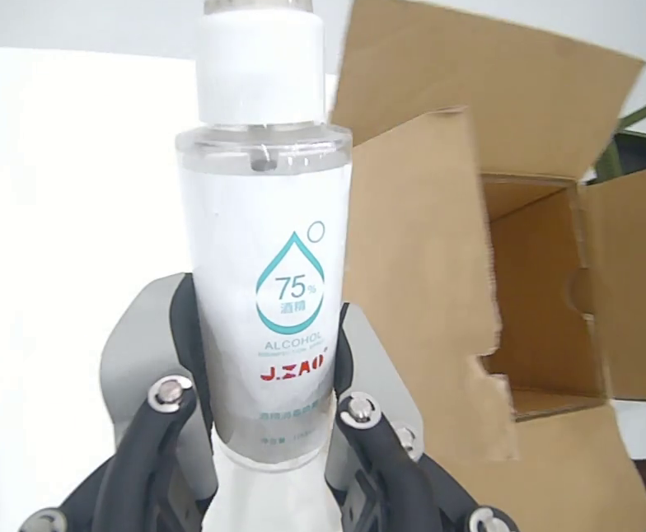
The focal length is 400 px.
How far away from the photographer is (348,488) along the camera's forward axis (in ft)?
0.282

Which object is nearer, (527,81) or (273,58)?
(273,58)

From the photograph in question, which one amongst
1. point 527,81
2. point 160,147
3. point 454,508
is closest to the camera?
point 454,508

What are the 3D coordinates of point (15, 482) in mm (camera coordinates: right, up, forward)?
(-302, -211, 322)

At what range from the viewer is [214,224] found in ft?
0.285

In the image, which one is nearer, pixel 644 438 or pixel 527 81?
pixel 527 81

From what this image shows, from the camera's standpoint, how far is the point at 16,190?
1.265ft

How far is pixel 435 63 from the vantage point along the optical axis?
0.315 m

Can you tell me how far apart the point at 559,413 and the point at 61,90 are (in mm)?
633

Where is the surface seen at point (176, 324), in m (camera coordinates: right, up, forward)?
(-0.039, -0.015, 0.101)

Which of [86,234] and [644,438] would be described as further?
[644,438]

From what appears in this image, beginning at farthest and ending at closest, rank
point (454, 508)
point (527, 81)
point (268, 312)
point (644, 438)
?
point (644, 438), point (527, 81), point (268, 312), point (454, 508)

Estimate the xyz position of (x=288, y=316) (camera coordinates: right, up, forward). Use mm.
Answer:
(-8, -12, 96)

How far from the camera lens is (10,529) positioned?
0.309 meters

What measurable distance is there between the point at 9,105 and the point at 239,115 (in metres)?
0.481

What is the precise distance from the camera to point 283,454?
114 mm

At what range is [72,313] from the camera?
1.246 feet

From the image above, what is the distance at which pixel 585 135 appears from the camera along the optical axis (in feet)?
1.389

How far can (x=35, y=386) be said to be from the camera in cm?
35.0

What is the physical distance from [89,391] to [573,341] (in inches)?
20.14

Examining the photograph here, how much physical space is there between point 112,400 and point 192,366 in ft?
0.070

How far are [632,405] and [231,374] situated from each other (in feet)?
6.480

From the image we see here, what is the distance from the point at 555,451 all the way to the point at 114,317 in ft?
1.490
